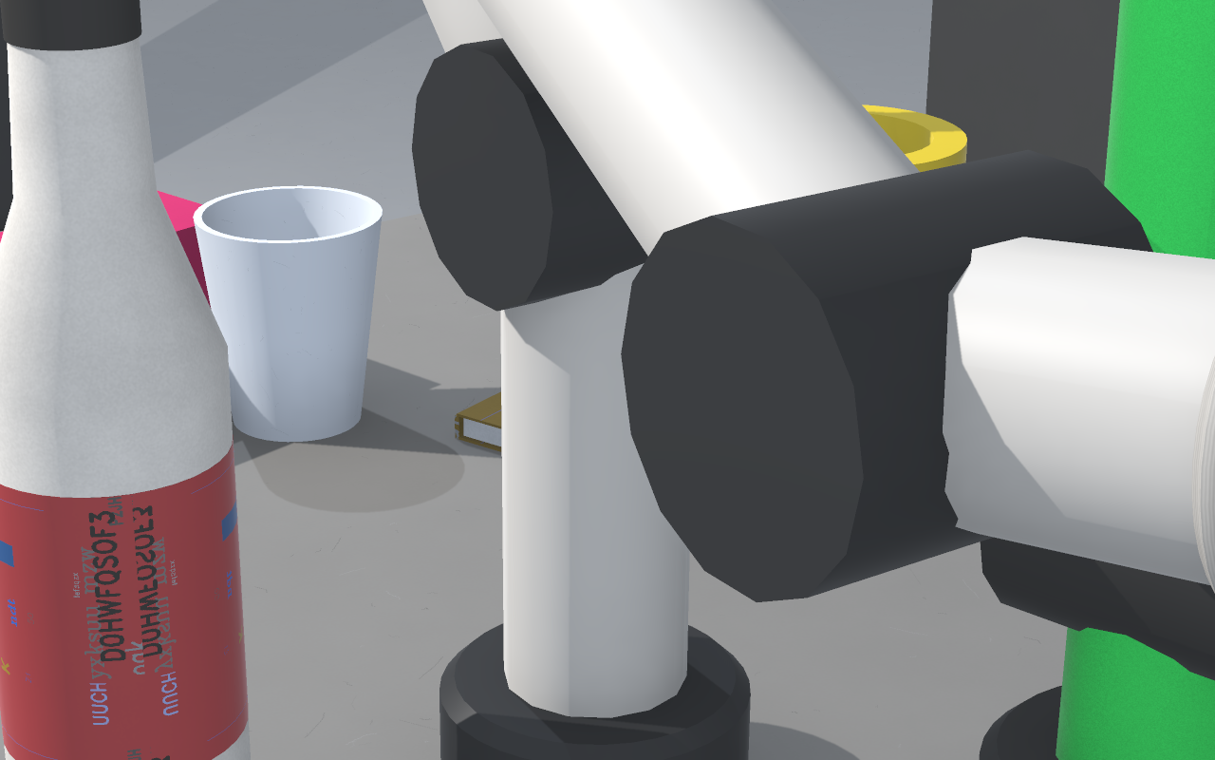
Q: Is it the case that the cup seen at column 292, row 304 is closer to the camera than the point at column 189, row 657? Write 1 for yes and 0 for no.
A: 0
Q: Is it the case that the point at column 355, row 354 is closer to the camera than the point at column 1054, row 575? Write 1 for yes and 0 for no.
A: 0
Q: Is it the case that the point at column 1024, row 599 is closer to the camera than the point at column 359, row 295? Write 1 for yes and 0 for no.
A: 1
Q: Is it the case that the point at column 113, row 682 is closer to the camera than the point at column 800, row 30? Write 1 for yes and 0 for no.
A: 1
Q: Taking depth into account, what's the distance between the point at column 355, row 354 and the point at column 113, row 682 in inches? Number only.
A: 12.3
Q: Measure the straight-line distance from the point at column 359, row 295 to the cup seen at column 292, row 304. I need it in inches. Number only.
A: 1.0
